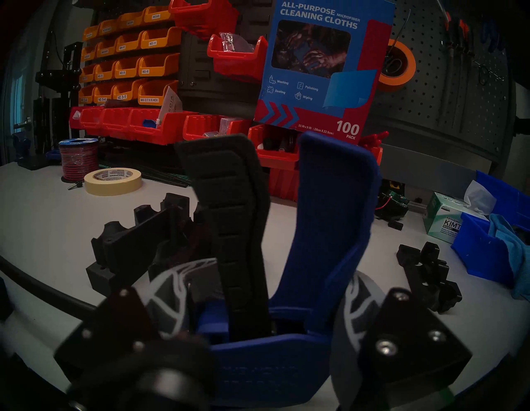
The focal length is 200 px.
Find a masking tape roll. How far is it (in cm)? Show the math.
Pixel: (109, 181)
Opposite edges: (84, 184), (141, 178)
Apparent span = √((141 - 84)² + (184 - 178)²) = 57 px
Real span ≈ 11.1 cm
Depth = focal length × real span / apparent span = 200 × 11.1 / 57 = 38.9 cm
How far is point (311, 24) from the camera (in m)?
0.26
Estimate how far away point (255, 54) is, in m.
0.34
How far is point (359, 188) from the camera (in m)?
0.07
